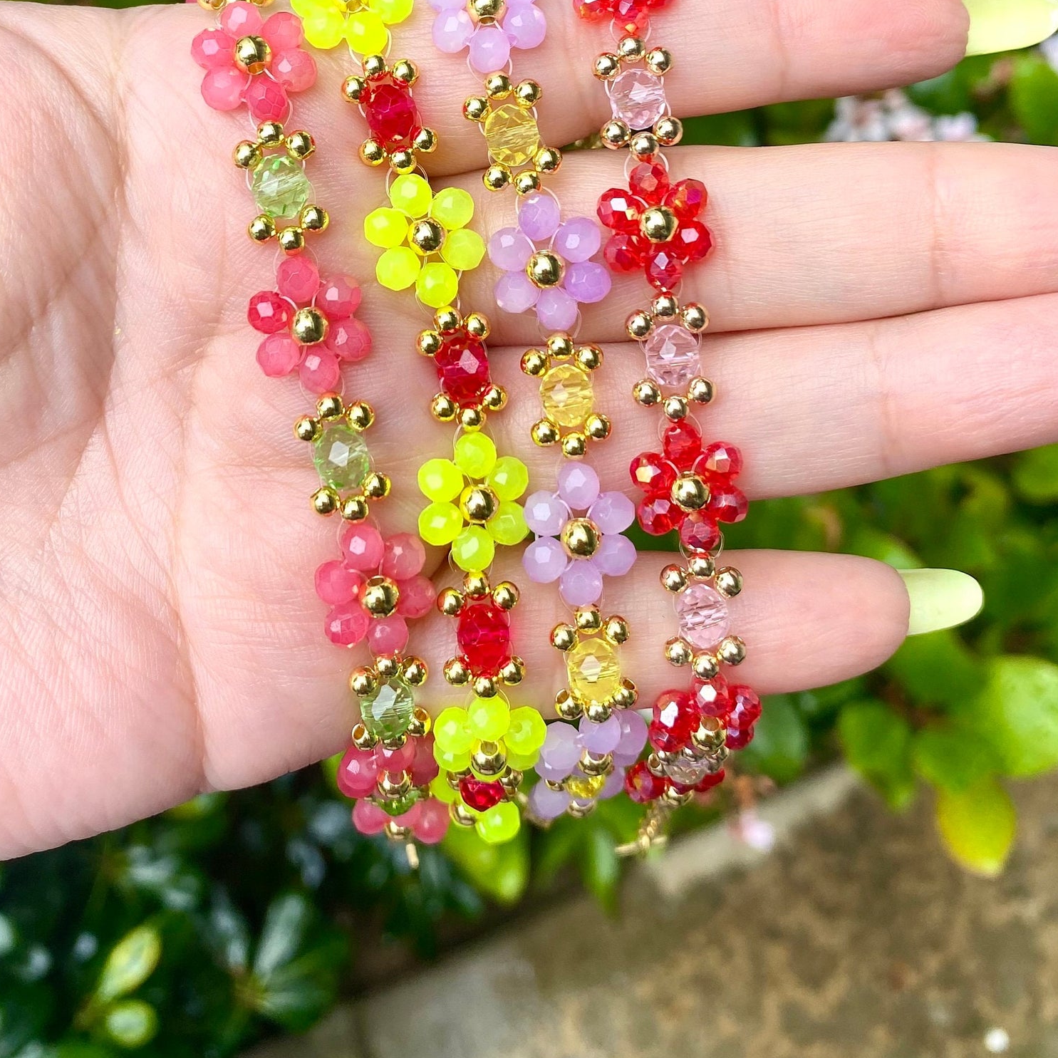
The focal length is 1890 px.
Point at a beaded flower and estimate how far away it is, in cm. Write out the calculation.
Pixel: (309, 326)
Edge pixels: (291, 256), (326, 395)
Apparent span = √((326 - 291)² + (395 - 256)²) = 143 px
Actual span ≈ 1.4 cm
Depth = focal length × actual span / apparent span = 1890 × 1.4 / 143 = 18.5 cm
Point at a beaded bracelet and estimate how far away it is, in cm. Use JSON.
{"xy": [668, 380], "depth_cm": 19.6}
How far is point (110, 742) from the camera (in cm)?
18.3
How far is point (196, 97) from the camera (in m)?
0.198
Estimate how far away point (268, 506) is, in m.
0.192
